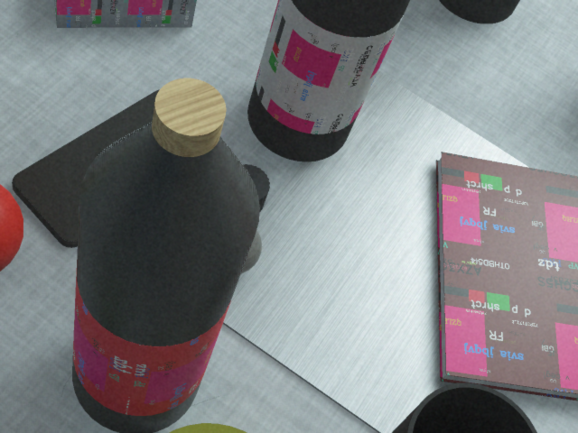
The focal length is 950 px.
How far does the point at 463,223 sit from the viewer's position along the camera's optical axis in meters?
0.763

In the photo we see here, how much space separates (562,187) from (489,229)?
0.087 metres

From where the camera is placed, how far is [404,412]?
2.245 feet

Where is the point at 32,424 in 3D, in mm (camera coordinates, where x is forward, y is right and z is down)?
(628, -170, 138)

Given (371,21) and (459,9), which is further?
(459,9)

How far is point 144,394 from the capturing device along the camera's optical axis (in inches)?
22.48

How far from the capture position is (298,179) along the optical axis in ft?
2.517

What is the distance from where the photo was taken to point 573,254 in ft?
2.526

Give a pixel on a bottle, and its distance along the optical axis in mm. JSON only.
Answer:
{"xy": [158, 261], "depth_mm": 436}

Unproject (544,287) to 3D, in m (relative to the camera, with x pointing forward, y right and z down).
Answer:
(0.748, 0.201, 0.056)

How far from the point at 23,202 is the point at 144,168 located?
31.8 cm

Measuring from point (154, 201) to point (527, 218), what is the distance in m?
0.440

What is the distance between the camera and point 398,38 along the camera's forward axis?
87.4 cm

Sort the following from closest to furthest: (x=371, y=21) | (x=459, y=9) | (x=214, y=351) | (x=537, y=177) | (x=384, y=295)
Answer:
(x=371, y=21) → (x=214, y=351) → (x=384, y=295) → (x=537, y=177) → (x=459, y=9)

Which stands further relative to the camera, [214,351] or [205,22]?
[205,22]

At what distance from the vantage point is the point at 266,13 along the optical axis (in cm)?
85.5

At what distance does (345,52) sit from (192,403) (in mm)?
266

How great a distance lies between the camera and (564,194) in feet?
2.624
